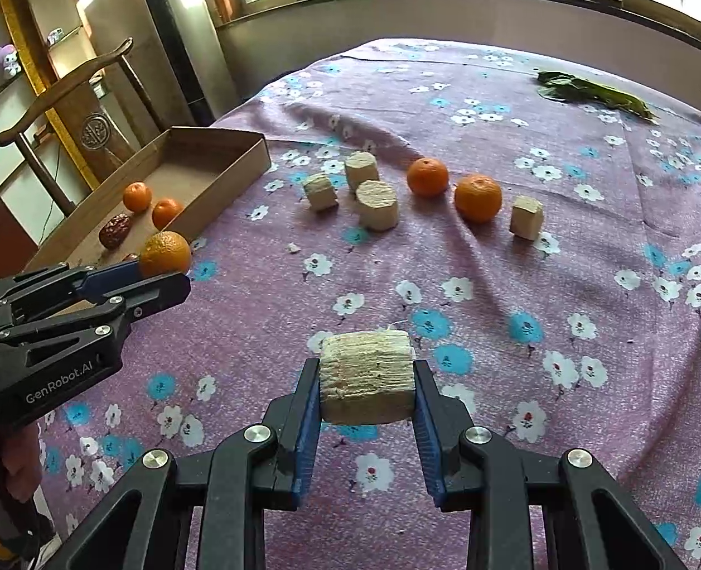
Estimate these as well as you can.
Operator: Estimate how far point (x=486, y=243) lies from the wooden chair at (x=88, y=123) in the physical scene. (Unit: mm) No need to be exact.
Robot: The direct distance between the wooden chair at (x=88, y=123) and point (x=486, y=243) works out to 966 mm.
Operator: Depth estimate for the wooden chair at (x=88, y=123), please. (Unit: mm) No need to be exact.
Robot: In this image, the depth of the wooden chair at (x=88, y=123) is roughly 626 mm.
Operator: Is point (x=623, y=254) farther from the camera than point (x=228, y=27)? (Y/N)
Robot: N
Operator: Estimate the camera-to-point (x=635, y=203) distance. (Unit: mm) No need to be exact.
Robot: The camera is separated from point (x=635, y=203) by 216 mm.
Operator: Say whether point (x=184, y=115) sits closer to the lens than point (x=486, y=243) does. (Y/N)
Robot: N
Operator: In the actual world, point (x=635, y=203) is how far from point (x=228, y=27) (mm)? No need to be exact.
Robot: The Euclidean distance from point (x=635, y=203) to point (x=228, y=27) measures 2204 mm.
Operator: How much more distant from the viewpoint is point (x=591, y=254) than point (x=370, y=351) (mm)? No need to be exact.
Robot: The depth gap between point (x=370, y=351) and the farther point (x=591, y=254) is 91 mm.
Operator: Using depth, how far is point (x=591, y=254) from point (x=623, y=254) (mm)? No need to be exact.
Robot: From point (x=591, y=254) to point (x=623, y=254) it is 28 mm.
